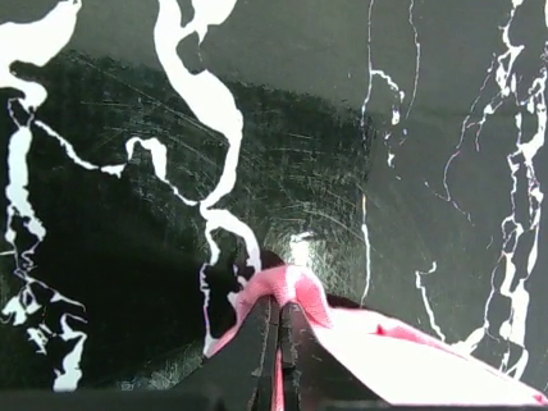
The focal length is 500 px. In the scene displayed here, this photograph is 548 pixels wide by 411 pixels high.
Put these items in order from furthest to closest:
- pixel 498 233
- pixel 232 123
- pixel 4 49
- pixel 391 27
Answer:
pixel 498 233
pixel 391 27
pixel 232 123
pixel 4 49

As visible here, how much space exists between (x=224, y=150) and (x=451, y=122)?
0.086 metres

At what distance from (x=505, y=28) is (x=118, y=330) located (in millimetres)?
166

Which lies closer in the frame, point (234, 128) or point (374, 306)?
point (234, 128)

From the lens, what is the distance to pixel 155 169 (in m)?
0.131

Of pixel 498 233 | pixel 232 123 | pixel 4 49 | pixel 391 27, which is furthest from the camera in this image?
pixel 498 233

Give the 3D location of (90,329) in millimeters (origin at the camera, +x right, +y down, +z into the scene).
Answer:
(-48, 32, 128)

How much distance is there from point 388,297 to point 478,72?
0.086 m

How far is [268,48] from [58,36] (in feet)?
0.174

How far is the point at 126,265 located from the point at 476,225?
0.132 meters

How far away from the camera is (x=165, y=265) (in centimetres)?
13.5

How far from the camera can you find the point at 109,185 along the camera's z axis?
126 millimetres

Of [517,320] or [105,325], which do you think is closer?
[105,325]

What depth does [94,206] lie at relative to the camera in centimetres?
12.5

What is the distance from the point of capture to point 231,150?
0.459 ft

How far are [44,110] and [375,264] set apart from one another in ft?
0.362

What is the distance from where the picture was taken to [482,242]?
0.635ft

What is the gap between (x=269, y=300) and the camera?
0.461 feet

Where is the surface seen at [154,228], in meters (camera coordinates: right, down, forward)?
(-0.032, 0.006, 0.133)

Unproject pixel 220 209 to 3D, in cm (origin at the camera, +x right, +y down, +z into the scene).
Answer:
(-1.5, 0.1, 14.1)

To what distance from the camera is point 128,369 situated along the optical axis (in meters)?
0.134

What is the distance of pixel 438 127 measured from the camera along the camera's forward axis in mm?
174

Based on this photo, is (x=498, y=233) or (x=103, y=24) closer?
(x=103, y=24)
